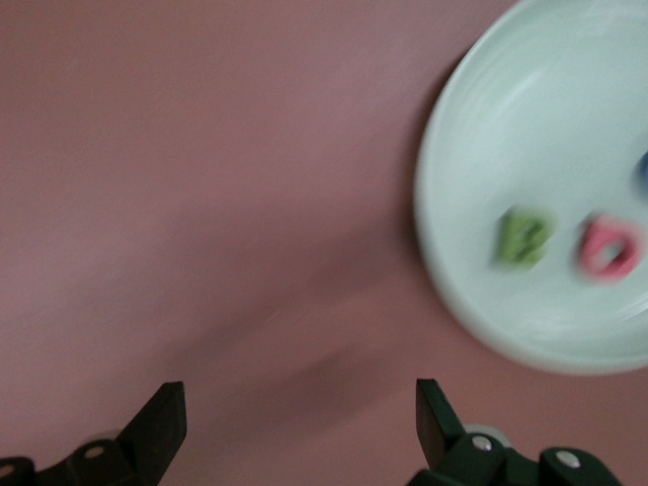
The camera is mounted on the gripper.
What is the depth value of the spot at pixel 473,262? Round it. Use a full sentence.
Answer: The camera is separated from the spot at pixel 473,262 by 9 in.
Camera distance of the spot at pixel 452,337? Round it. Use a full sentence.
Answer: Seen from the camera, the spot at pixel 452,337 lies at a depth of 9 in.
Checking: how far is the spot at pixel 609,135 from my camera right now? Round it. Use a full sentence.
Answer: Looking through the camera, the spot at pixel 609,135 is about 8 in away.
Need to know the nearer one: the spot at pixel 451,384 or the spot at pixel 123,452. Use a full sentence.
Answer: In the comparison between the spot at pixel 451,384 and the spot at pixel 123,452, the closer to the camera is the spot at pixel 123,452.
Estimate the camera's range to the spot at pixel 166,147. Round it. Use a full sentence.
Answer: The spot at pixel 166,147 sits 8 in from the camera.
